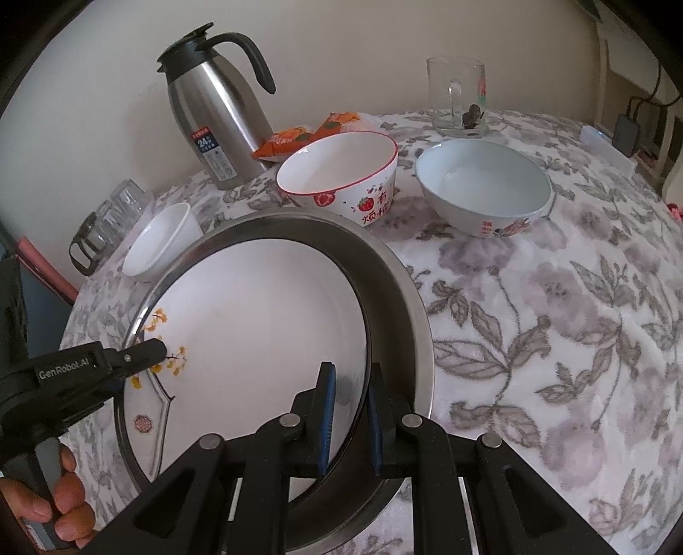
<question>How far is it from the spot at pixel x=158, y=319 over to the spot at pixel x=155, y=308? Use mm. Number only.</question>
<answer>10</answer>
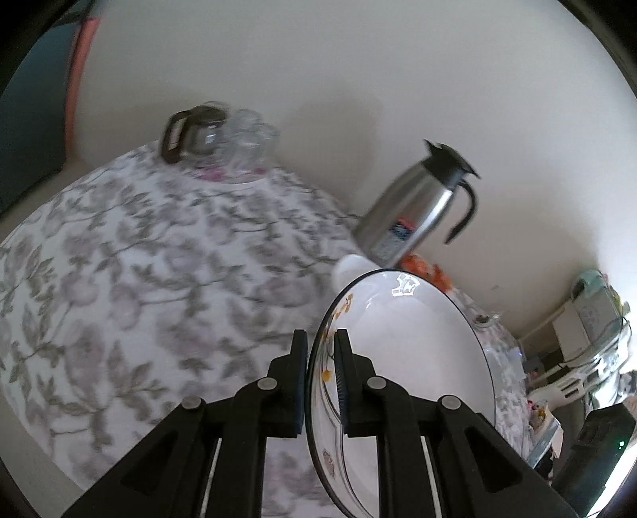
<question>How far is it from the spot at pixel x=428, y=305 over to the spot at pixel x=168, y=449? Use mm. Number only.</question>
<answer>204</answer>
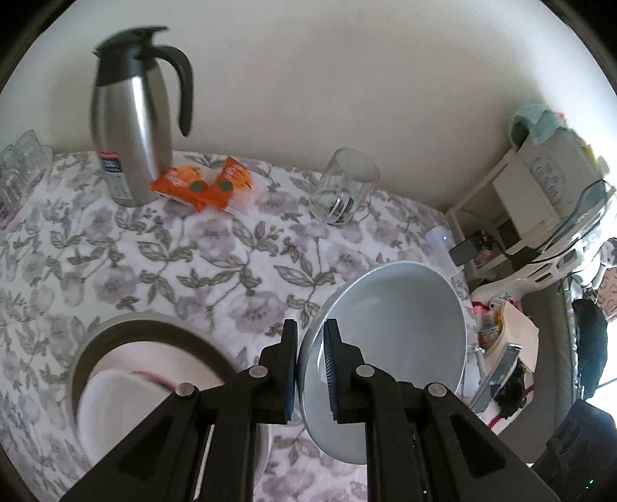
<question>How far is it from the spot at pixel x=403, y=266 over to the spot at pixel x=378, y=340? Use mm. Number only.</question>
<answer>55</answer>
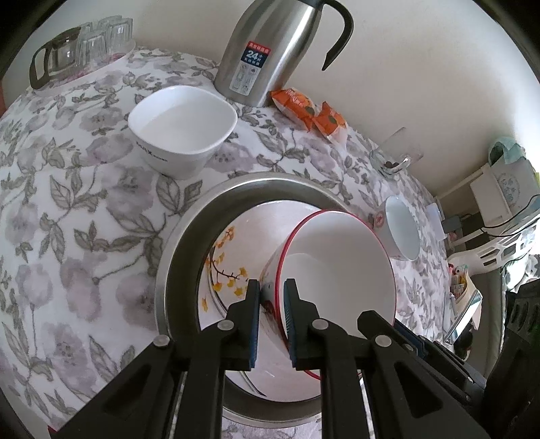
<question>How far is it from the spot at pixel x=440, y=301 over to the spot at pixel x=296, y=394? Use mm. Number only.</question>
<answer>500</answer>
